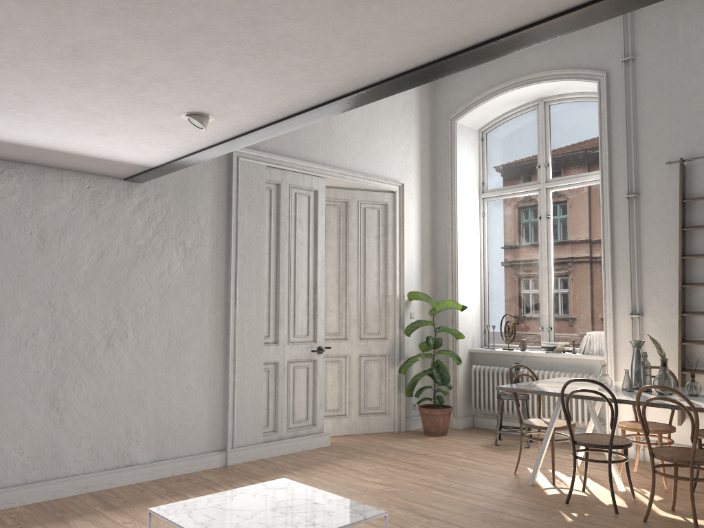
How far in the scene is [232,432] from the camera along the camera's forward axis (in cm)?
557

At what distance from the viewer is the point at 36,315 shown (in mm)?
4490

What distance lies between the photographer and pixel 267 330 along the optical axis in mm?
5941

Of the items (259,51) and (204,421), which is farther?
(204,421)

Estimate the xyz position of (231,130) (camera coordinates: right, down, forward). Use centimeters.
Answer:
(-72, -83, 364)

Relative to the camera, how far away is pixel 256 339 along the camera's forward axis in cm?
580

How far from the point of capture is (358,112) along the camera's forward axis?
6892 mm

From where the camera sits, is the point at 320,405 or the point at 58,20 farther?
the point at 320,405

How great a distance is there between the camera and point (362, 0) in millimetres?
2126

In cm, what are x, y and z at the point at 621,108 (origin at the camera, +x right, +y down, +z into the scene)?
(267, -160, 605)

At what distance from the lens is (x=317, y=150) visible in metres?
6.45

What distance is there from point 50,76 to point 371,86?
1492 millimetres

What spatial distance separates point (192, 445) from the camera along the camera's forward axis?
529cm

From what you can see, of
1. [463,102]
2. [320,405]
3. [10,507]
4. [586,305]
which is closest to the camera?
[10,507]

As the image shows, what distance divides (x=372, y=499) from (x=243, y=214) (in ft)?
9.24

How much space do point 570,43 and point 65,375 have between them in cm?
582

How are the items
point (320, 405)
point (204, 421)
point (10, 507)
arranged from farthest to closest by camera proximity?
1. point (320, 405)
2. point (204, 421)
3. point (10, 507)

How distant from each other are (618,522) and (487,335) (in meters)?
3.70

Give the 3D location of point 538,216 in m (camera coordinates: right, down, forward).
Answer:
(2.19, -0.61, 7.15)

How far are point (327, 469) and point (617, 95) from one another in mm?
4576

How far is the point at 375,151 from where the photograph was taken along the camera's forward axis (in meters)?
7.05

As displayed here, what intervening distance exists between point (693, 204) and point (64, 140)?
5199 mm

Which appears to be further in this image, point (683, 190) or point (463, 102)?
point (463, 102)
